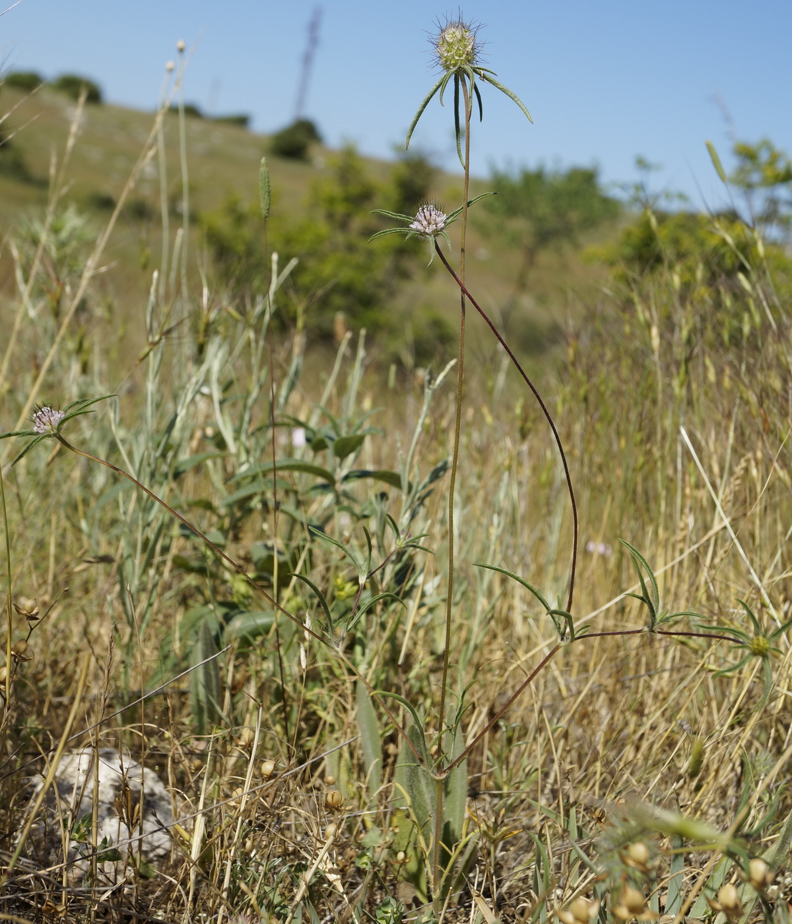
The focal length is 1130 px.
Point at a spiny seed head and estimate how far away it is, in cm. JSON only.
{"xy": [457, 45], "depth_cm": 40.5}
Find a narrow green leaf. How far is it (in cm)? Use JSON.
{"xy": [369, 739], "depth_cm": 53.8}
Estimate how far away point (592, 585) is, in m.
0.773
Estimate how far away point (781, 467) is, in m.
0.648
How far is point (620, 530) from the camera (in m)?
0.777
